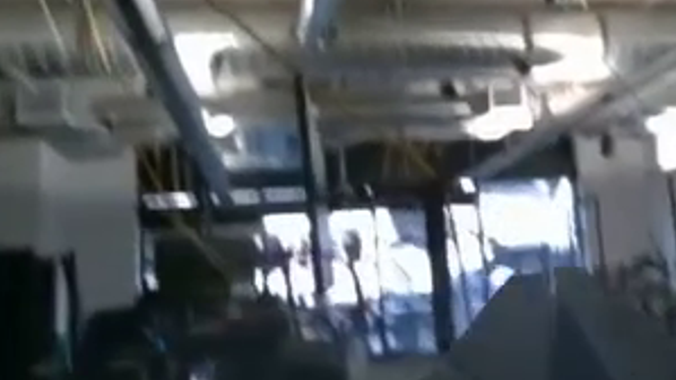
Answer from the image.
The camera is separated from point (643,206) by 16.0 ft.
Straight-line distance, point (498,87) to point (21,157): 11.1 ft.
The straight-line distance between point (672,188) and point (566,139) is 2.8 ft.
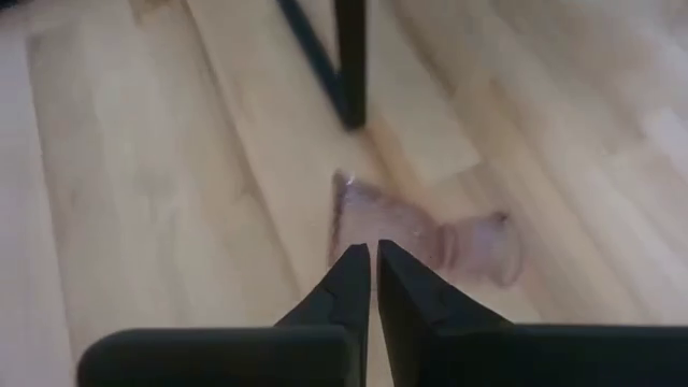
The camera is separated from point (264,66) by 0.8 ft.
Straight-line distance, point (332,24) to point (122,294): 0.8 ft.
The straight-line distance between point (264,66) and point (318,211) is 0.4 ft.
